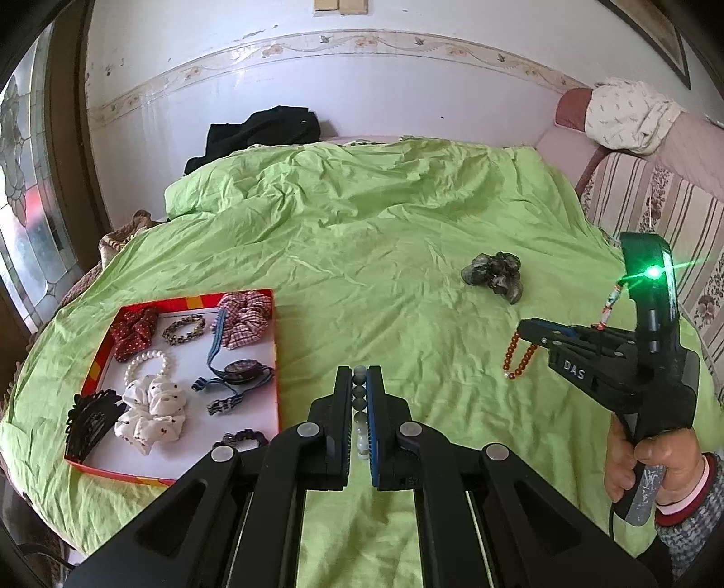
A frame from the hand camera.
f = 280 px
Q1. Estimate the true distance between pixel [550, 244] and pixel [319, 424].
A1. Best guess: 24.7 inches.

Q2. What's the length of the vector from pixel [171, 472] to pixel [276, 125]?
A2. Looks like 32.1 inches.

Q3. quick check: pixel [550, 244] or pixel [486, 82] closer to cam?
A3. That's pixel [550, 244].

Q4. how far apart pixel [280, 451] and pixel [486, 82]
A4. Roughly 42.7 inches in a straight line.

